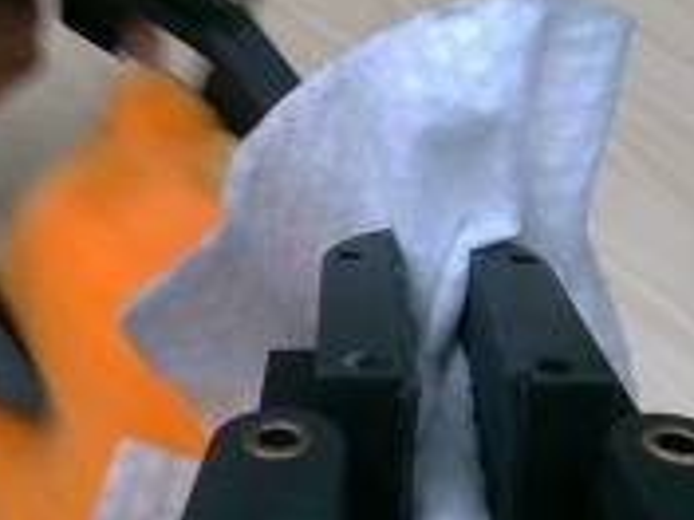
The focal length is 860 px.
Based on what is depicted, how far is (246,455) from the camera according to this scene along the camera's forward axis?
0.218 ft

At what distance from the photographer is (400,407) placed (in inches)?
2.91

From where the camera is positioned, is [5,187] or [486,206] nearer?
[486,206]

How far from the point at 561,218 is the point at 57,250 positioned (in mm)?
69

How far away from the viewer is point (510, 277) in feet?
0.302

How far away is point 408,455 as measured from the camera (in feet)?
0.255

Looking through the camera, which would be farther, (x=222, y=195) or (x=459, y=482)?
(x=222, y=195)

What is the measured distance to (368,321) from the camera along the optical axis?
82 mm

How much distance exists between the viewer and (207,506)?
61 mm

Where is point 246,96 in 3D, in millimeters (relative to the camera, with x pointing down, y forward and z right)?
(-30, 157, -19)

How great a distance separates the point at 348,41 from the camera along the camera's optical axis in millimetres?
343

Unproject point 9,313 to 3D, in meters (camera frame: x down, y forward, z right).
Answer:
(0.008, 0.122, -0.048)

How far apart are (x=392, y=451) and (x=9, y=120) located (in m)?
0.298

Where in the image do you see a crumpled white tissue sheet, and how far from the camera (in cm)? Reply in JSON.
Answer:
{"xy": [455, 143], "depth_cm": 10.3}

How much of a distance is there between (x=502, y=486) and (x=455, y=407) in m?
0.016

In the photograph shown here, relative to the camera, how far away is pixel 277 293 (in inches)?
4.33

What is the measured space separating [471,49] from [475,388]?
42 millimetres

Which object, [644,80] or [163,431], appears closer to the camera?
[163,431]
